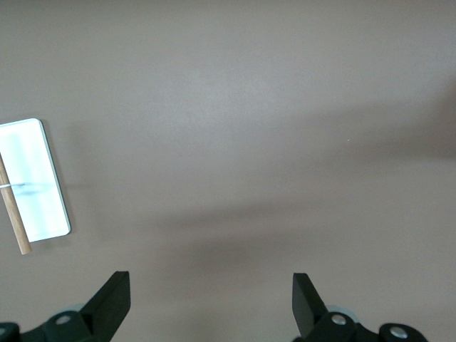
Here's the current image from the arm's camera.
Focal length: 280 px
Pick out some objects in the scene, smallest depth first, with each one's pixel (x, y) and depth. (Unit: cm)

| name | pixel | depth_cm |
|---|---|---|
| wooden stick | [7, 193] | 46.9 |
| white rectangular board | [25, 151] | 53.6 |

